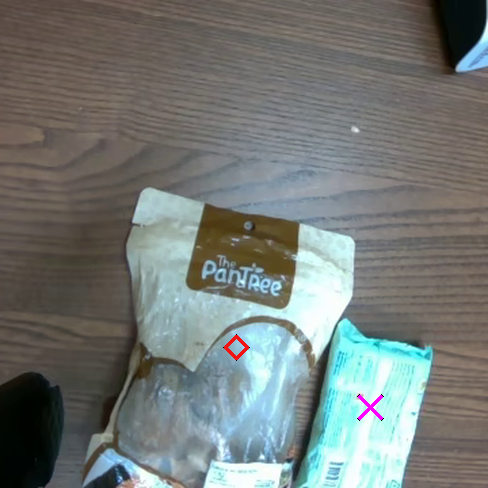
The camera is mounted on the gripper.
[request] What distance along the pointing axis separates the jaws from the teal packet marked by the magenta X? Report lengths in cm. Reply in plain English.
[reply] Roughly 15.6cm ahead of the tips.
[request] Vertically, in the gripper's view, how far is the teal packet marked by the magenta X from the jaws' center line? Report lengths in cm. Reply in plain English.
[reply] Estimate: 16.5cm down.
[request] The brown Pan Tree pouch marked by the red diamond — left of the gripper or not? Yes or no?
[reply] yes
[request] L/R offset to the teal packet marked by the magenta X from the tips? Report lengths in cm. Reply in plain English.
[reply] Something like 7.2cm to the right.
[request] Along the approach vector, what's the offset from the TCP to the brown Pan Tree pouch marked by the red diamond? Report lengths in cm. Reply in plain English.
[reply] Around 15.5cm to go.
